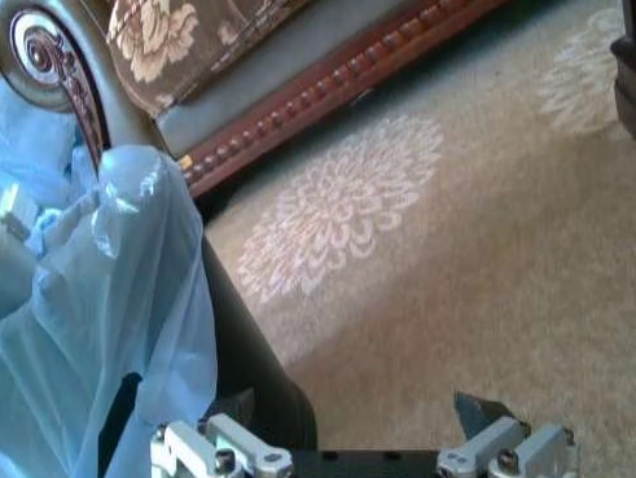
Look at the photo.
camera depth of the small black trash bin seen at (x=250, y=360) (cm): 40
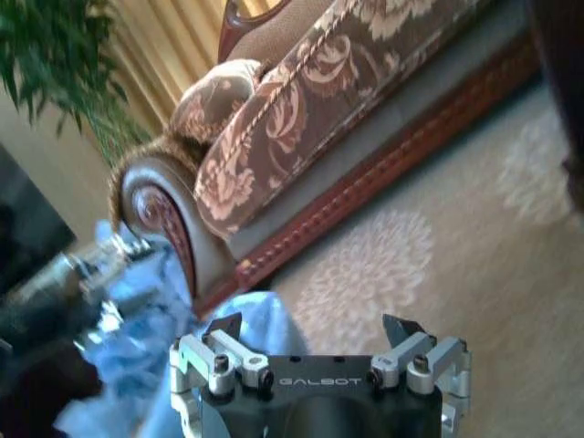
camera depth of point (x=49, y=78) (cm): 172
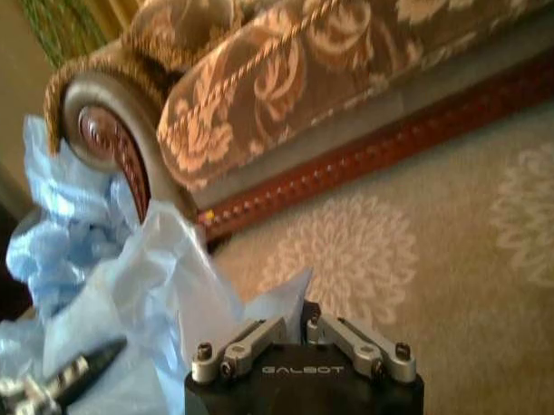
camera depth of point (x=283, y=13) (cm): 68
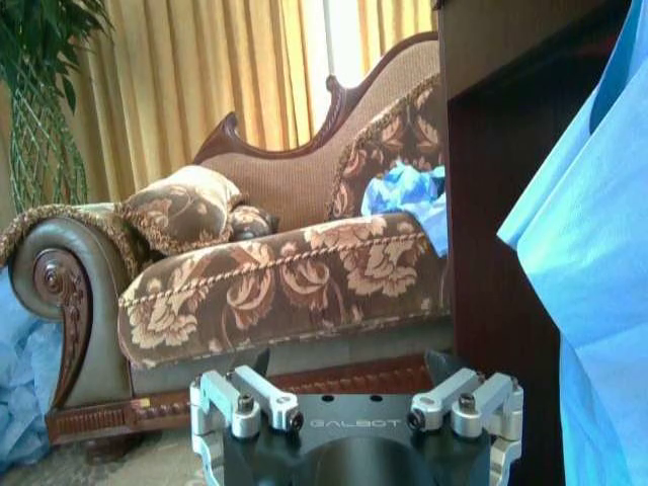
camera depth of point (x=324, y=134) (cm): 187
